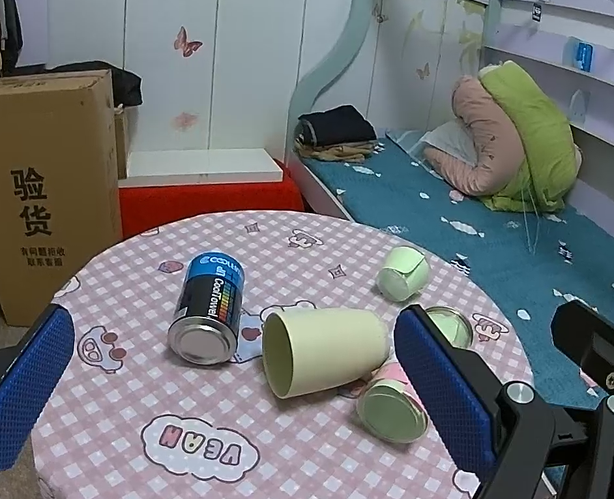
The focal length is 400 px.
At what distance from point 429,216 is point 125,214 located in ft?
3.725

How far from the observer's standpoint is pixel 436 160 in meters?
1.765

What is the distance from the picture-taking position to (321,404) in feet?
1.199

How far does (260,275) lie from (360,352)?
0.694 ft

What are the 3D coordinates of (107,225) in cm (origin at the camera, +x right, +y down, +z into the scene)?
(-59.5, -6.3, 110.6)

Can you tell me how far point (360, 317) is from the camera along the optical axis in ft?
1.221

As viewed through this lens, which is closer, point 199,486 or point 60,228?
point 199,486

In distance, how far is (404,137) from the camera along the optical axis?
2.025 m

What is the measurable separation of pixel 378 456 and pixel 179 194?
133.0 cm

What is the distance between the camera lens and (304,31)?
1.666 meters

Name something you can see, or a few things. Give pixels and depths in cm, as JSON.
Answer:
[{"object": "rainbow-striped label", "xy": [207, 308], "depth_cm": 35.8}]

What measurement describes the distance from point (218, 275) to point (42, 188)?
87.9 cm

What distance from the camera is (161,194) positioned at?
144.0 centimetres

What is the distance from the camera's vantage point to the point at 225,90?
1.696 meters

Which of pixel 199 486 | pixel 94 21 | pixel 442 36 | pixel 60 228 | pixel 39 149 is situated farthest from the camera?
pixel 442 36

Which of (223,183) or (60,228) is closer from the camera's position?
(60,228)

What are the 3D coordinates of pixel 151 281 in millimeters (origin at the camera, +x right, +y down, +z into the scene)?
(-193, 43, 478)

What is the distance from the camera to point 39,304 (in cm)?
115.5
